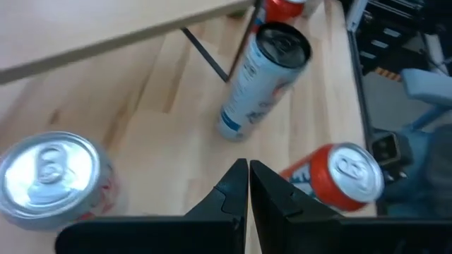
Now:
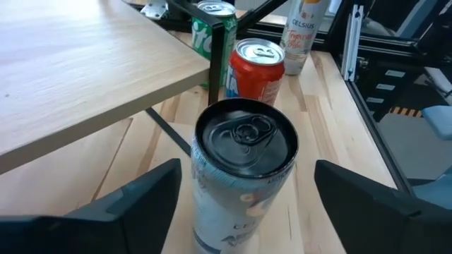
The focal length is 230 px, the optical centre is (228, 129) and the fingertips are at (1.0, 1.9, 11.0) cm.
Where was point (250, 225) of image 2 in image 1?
[269, 106]
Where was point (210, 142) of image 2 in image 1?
[263, 45]
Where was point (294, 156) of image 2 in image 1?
[308, 62]
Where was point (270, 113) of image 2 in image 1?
[297, 36]
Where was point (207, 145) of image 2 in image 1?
[261, 46]
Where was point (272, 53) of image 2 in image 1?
out of view
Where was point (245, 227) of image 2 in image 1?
[265, 107]
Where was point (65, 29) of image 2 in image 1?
out of view
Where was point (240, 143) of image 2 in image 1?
[279, 48]
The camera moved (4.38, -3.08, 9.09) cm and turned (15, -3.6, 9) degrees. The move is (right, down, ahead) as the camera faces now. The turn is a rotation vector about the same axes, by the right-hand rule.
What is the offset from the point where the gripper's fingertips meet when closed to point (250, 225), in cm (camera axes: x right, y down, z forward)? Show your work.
Match in image 1: (269, 106)
Lens distortion: small
Without the rotation = (269, 106) rotated by (-15, 3.6, -9) degrees = (285, 159)
Shift in y = 159 − 225 = -66 px
Pixels from centre = 159 − 129 = 30 px
Depth = (focal length × move down − pixels from centre × move ahead) ÷ shift = (230 × (-3.08) − 30 × 9.09) ÷ (-66) = (-708.4 − 272.7) ÷ (-66) = -981.1 ÷ (-66) = 14.9 cm
Right of the camera = (x − centre x) × depth ÷ focal length = (250 − 228) × 14.9 ÷ 230 = 1.4 cm
Down from the camera = (y − centre y) × depth ÷ focal length = (225 − 129) × 14.9 ÷ 230 = 6.2 cm
From the fingertips = (right, down, depth) − fingertips = (1.4, 6.2, 14.9) − (1.0, 1.9, 11.0) = (0.4, 4.3, 3.9) cm
Would the fingertips close on that exact spot? no
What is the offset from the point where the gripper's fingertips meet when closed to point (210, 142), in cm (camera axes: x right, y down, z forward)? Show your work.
Match in image 1: (263, 45)
Lens distortion: small
Without the rotation = (263, 45) rotated by (-15, 3.6, -9) degrees = (267, 103)
Shift in x = 267 − 210 = 57 px
Pixels from centre = 267 − 228 = 39 px
Depth = (focal length × move right − pixels from centre × move ahead) ÷ shift = (230 × 4.38 − 39 × 9.09) ÷ 57 = (1007.4 − 354.51) ÷ 57 = 652.89 ÷ 57 = 11.5 cm
Right of the camera = (x − centre x) × depth ÷ focal length = (210 − 228) × 11.5 ÷ 230 = -0.9 cm
Down from the camera = (y − centre y) × depth ÷ focal length = (142 − 129) × 11.5 ÷ 230 = 0.7 cm
From the fingertips = (right, down, depth) − fingertips = (-0.9, 0.7, 11.5) − (1.0, 1.9, 11.0) = (-1.9, -1.2, 0.5) cm
Would the fingertips close on that exact spot? maybe
